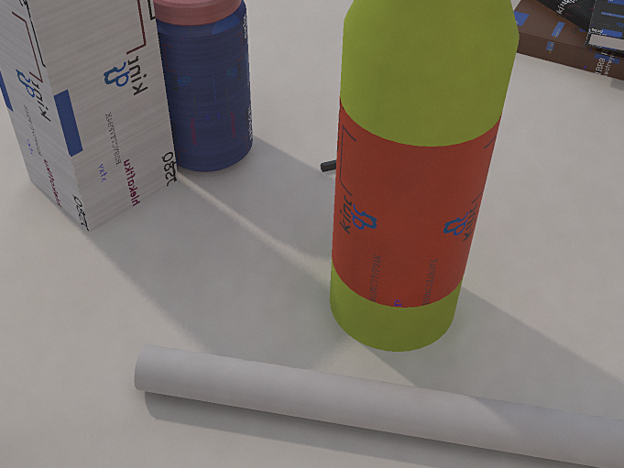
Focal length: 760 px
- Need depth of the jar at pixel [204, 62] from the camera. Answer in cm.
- 47.4 centimeters
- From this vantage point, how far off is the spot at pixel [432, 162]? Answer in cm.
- 33.6 centimeters
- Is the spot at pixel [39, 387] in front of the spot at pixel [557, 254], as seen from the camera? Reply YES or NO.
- YES
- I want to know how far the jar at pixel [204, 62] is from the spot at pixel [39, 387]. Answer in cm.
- 21.8 centimeters
